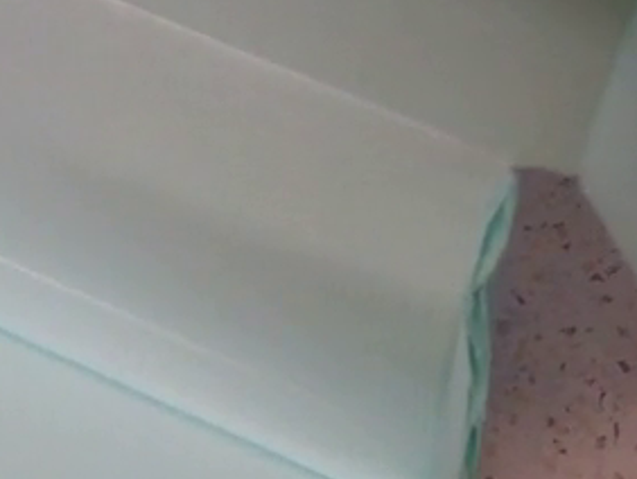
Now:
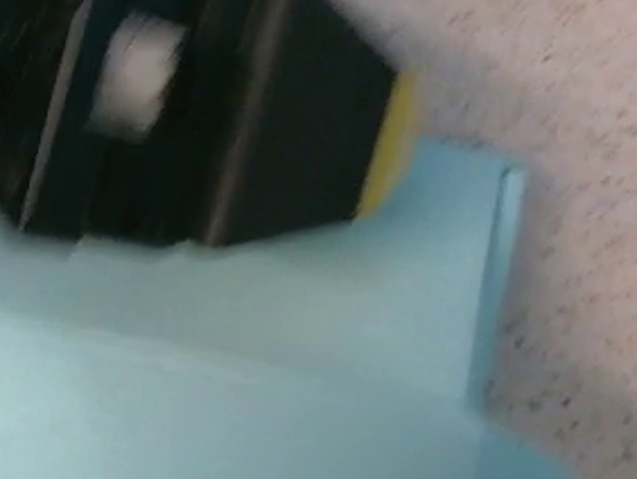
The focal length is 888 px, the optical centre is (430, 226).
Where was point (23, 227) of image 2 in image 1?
moved
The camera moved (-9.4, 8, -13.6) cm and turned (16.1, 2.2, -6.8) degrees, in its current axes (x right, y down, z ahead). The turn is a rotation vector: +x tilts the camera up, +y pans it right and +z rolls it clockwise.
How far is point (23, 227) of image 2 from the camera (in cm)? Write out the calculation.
Same point in image 1: it moved, so can't triangulate
Estimated depth ≈ 14.6 cm
